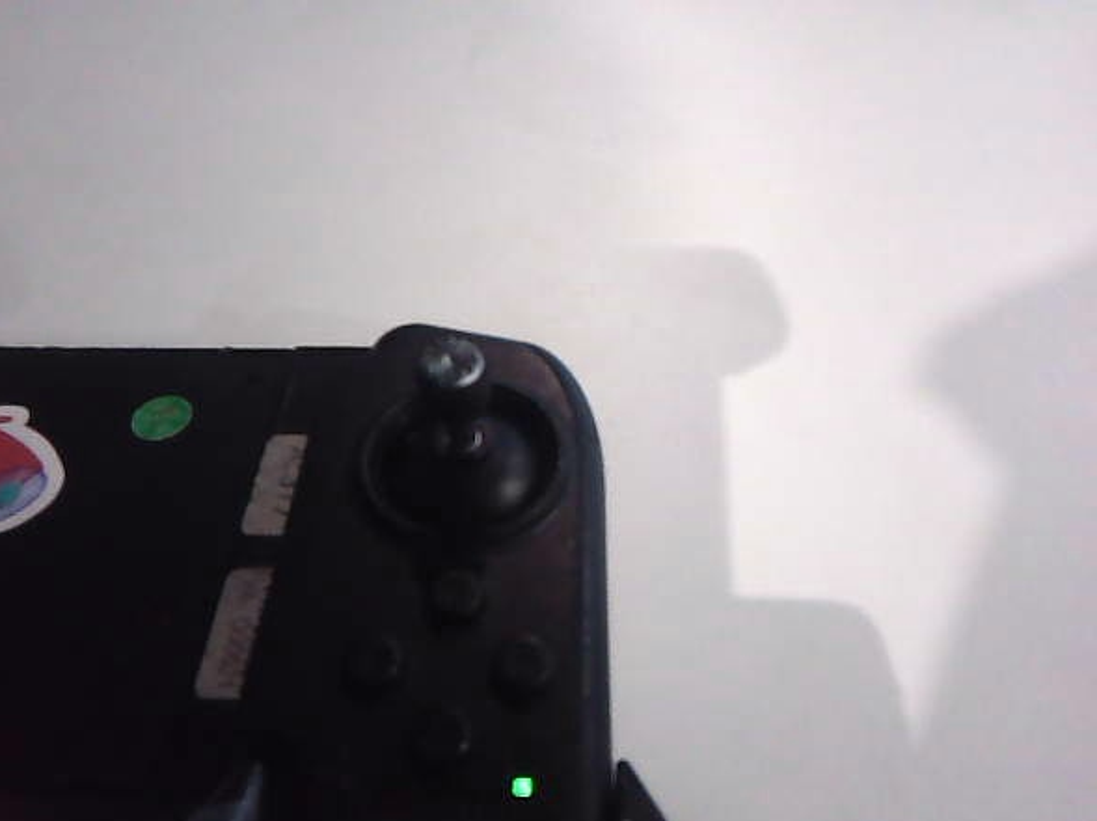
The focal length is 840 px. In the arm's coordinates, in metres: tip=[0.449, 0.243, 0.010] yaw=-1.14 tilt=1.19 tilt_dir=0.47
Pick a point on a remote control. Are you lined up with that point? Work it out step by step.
Remote control: at (311, 563)
Spot straight below the gripper: (432, 773)
Error right in the image ~ -0.019 m
Error up in the image ~ 0.026 m
Image right, in the arm's axes = (cos(yaw), sin(yaw)) = (cos(-1.14), sin(-1.14)) = (0.418, -0.909)
Image up, in the arm's axes = (-sin(yaw), cos(yaw)) = (0.909, 0.418)
Move = error right * image right + error up * image up = -0.019 * (0.418, -0.909) + 0.026 * (0.909, 0.418) = (0.016, 0.028) m
New position = tip + move = (0.449, 0.243) + (0.016, 0.028) = (0.465, 0.271) m
Length of the move = sqrt(0.016**2 + 0.028**2) = 0.032 m
Lined up (within 0.02 m)? 0.032 >= 0.02, so no
